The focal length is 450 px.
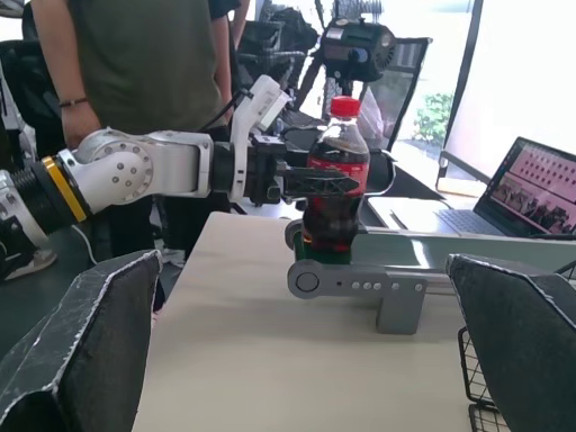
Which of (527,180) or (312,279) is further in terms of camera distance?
(527,180)

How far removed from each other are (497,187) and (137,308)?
1.10 m

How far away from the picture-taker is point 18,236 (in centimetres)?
34.5

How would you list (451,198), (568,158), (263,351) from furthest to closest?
(451,198) → (568,158) → (263,351)

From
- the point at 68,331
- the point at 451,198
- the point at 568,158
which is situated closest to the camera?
the point at 68,331

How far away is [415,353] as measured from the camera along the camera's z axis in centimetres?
43.2

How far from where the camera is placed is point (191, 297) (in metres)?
0.48

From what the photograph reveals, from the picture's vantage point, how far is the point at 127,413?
0.08 m

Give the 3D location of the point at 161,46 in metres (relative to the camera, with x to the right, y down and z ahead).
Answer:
(-0.272, -0.364, 0.941)

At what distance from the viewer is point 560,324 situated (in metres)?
0.07

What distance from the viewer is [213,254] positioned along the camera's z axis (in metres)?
0.58

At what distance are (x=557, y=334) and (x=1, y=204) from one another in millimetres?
376

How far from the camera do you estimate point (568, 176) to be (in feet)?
3.00

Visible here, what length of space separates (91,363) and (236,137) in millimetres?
371

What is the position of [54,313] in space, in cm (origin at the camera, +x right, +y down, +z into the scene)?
(-3.6, 1.5, 6.7)

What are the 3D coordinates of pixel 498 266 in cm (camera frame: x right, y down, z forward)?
(4.2, 1.0, 9.0)

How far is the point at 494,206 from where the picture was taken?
1.05 metres

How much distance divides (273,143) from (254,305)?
0.18 m

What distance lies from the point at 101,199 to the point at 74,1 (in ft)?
2.42

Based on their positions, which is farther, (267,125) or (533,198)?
(533,198)

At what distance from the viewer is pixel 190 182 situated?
0.42 meters

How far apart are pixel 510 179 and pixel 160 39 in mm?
834

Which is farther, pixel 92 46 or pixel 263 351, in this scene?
pixel 92 46
